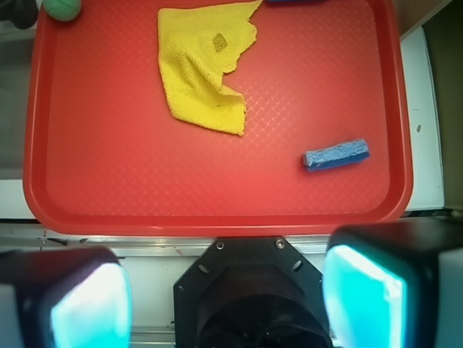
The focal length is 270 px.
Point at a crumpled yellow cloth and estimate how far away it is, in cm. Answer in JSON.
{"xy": [203, 64], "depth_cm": 30.7}
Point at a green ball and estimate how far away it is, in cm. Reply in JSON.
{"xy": [62, 0], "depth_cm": 29.6}
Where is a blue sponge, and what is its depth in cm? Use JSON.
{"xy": [336, 155], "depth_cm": 29.7}
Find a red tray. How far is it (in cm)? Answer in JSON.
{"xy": [226, 194], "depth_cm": 31.0}
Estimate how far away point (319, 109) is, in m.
0.320
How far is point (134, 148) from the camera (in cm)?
31.3
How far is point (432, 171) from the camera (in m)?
0.325
